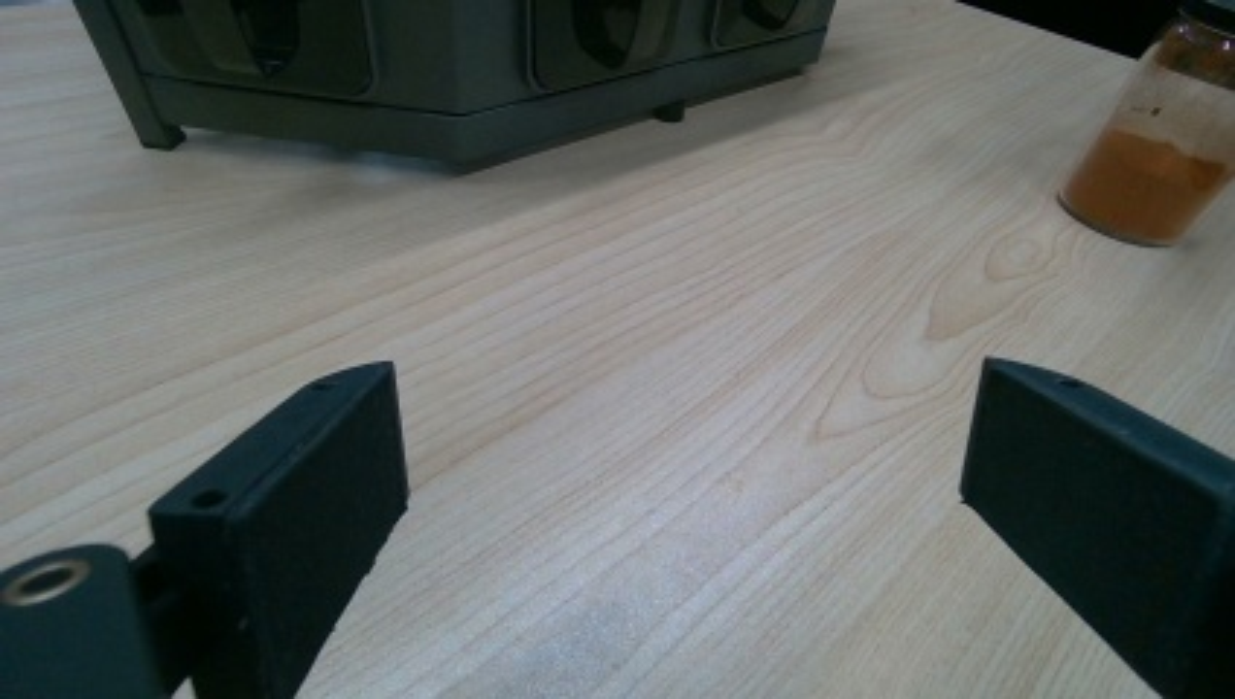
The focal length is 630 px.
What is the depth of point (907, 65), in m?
0.44
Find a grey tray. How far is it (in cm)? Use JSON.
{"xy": [470, 65], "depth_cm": 23.5}
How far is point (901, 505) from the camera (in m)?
0.17
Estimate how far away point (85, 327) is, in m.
0.19
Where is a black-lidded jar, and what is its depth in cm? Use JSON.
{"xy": [1166, 138], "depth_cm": 26.1}
